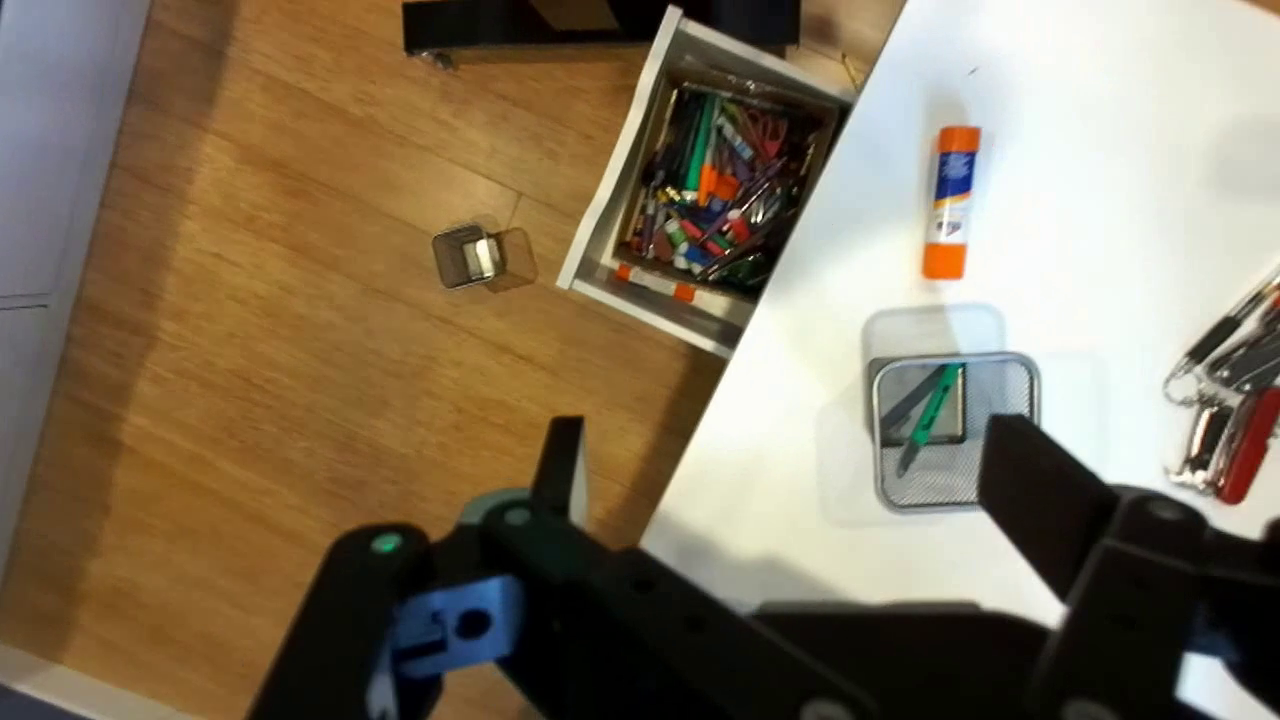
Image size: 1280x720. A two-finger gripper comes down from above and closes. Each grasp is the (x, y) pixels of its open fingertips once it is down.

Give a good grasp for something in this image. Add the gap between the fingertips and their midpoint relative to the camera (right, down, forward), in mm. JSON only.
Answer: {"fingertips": [[916, 203], [980, 205]], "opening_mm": 44, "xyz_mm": [218, -116, 529]}

